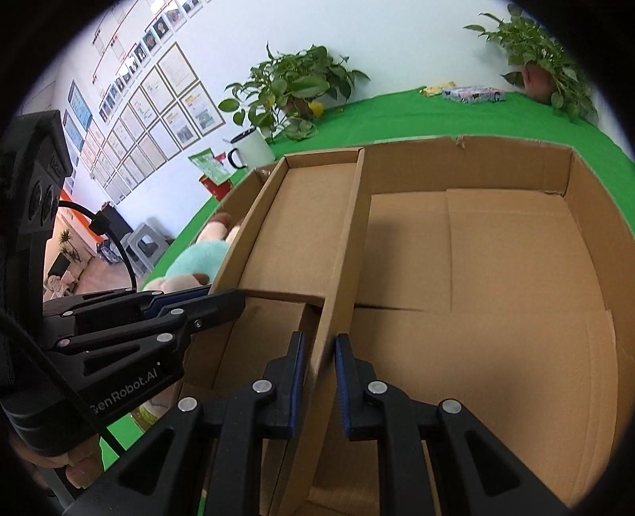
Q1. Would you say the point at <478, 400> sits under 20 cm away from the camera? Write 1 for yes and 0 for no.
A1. 1

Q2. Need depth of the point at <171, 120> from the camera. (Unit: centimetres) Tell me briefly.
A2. The camera is 116.9 cm from the point at <171, 120>.

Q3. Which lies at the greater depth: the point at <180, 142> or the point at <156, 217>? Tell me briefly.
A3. The point at <156, 217> lies farther out.

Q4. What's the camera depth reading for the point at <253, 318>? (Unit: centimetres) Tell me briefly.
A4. Maybe 14.3 cm.

